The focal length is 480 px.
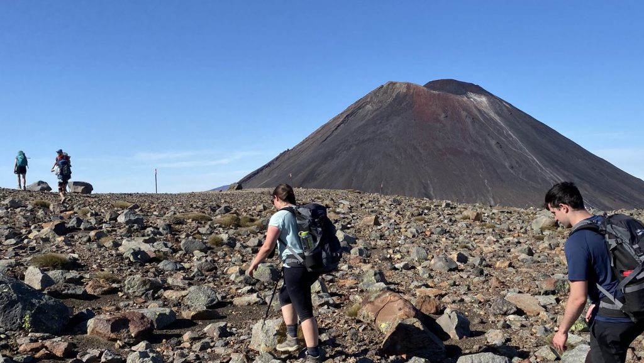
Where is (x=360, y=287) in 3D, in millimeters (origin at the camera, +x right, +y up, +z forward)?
(621, -1734, 7812)

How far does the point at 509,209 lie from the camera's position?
21.5 metres

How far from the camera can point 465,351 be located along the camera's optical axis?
17.2 feet

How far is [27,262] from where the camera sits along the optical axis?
823cm

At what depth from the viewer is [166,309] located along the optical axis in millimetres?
6020

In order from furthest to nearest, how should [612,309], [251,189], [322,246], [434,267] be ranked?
[251,189]
[434,267]
[322,246]
[612,309]

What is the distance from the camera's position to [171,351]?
5090 millimetres

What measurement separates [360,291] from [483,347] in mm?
2550

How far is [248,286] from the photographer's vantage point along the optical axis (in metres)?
7.76

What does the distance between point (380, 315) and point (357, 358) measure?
1.02m

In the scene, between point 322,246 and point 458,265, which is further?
point 458,265

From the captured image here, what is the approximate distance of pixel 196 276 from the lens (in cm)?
843

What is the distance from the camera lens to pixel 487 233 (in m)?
13.6

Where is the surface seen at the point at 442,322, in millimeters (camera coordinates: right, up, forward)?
(1472, -1722, 5852)

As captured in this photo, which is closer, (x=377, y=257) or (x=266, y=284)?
(x=266, y=284)

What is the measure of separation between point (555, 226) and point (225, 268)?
1028 cm

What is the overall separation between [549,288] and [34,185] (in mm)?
21675

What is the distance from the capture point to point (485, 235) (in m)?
13.3

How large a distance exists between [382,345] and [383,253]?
5.81 metres

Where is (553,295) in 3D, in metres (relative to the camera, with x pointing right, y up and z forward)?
(3.59, -1.77, 7.44)

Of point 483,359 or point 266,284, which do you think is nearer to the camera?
point 483,359

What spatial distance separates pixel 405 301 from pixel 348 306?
1.14 meters

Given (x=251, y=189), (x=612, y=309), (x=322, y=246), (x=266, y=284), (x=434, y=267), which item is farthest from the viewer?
(x=251, y=189)
